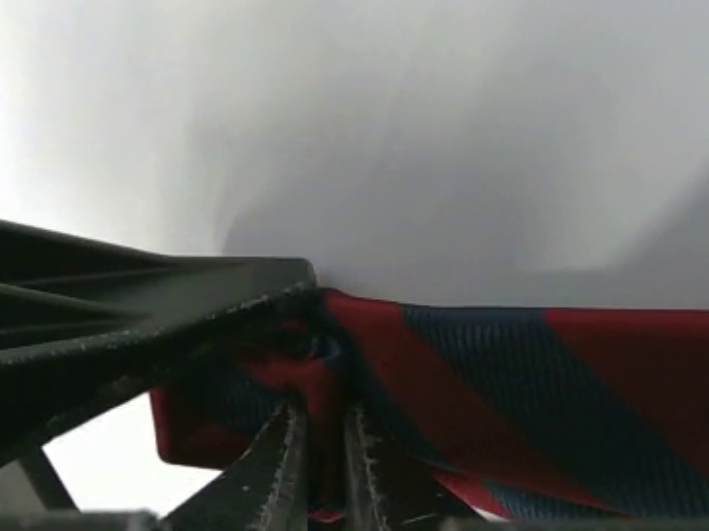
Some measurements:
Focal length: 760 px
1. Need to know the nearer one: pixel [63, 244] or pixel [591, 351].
pixel [591, 351]
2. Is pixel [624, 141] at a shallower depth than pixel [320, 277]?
yes
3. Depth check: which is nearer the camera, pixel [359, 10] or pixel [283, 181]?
pixel [359, 10]
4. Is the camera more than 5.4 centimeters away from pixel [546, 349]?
yes
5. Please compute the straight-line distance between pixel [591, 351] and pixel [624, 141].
3.0 centimeters
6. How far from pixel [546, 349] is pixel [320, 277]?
5.6 centimeters
